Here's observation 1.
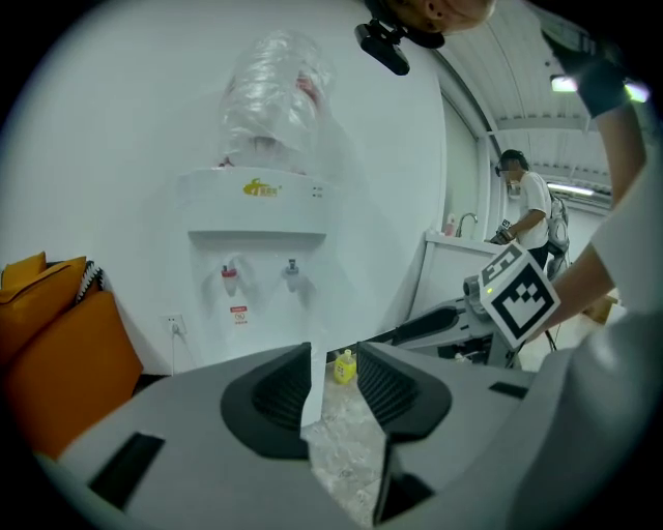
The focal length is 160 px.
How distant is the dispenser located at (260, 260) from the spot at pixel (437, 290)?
1.017 m
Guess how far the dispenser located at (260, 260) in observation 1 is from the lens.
0.288 m
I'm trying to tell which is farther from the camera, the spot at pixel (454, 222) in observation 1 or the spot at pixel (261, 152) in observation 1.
the spot at pixel (454, 222) in observation 1
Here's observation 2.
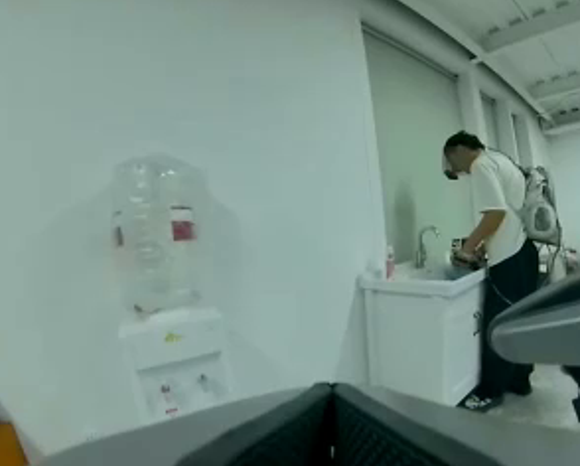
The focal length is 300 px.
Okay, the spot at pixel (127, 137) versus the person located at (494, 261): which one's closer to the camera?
the spot at pixel (127, 137)
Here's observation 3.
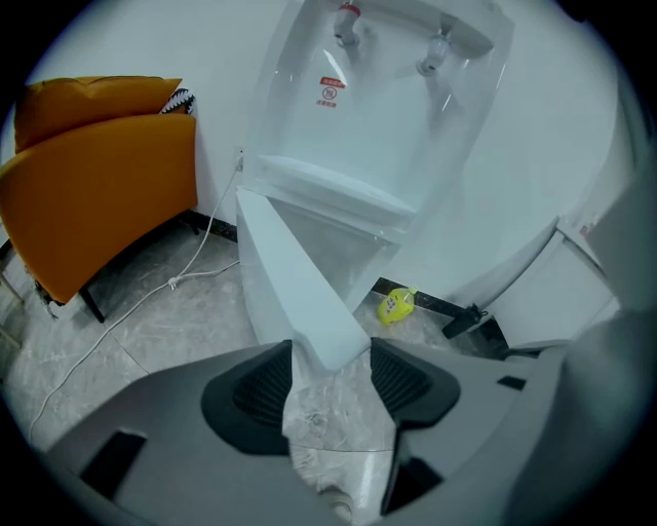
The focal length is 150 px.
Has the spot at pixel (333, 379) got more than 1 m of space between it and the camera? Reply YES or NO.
NO
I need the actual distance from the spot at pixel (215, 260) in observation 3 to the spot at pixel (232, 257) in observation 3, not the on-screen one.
0.075 m
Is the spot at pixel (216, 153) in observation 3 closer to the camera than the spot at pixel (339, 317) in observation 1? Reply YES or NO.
YES
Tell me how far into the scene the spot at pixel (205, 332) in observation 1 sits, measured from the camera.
0.244 m
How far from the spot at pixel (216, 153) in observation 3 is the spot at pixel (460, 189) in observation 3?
0.864 m
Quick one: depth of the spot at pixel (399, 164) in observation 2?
2.000 m
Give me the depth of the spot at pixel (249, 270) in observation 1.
0.283 m
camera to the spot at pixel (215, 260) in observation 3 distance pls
0.567 m
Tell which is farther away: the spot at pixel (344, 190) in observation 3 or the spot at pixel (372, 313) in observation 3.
the spot at pixel (372, 313) in observation 3
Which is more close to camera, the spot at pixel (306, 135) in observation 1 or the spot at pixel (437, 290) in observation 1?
the spot at pixel (306, 135) in observation 1
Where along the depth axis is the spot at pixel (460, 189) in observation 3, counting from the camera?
0.381 m
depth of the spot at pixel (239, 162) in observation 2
1.229 m
